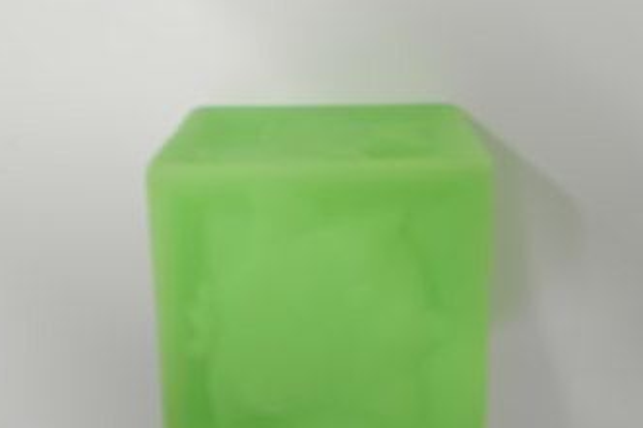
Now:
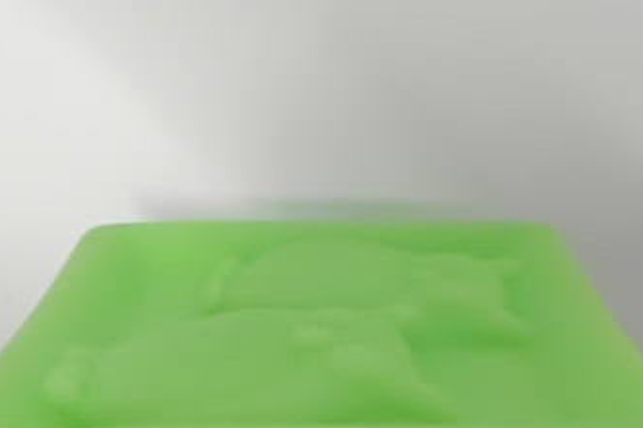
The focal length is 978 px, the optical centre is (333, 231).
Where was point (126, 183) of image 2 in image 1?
[201, 100]
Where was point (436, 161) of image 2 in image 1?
[401, 84]
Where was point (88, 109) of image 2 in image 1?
[177, 52]
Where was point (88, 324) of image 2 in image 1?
[199, 156]
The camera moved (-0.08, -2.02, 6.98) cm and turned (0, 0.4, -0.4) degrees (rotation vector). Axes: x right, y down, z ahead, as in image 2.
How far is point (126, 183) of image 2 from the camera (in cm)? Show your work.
Match in image 1: (201, 100)
Lens distortion: small
Corrected for the turn = (201, 100) rotated by (0, -0.4, 0.4) degrees = (195, 99)
Shift in y = 99 - 183 = -84 px
Pixels from centre = 99 - 231 = -132 px
Depth = (focal length · move down - pixels from centre · move ahead) / shift = (978 · (-2.02) - (-132) · 6.98) / (-84) = (-1975.56 - (-921.36)) / (-84) = -1054.2 / (-84) = 12.6 cm
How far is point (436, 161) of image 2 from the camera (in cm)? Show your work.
Match in image 1: (401, 84)
Lens distortion: small
Corrected for the turn = (401, 84) rotated by (0, -0.4, 0.4) degrees = (395, 85)
Shift in y = 85 - 161 = -76 px
Pixels from centre = 85 - 231 = -146 px
Depth = (focal length · move down - pixels from centre · move ahead) / shift = (978 · (-2.02) - (-146) · 6.98) / (-76) = (-1975.56 - (-1019.08)) / (-76) = -956.48 / (-76) = 12.6 cm
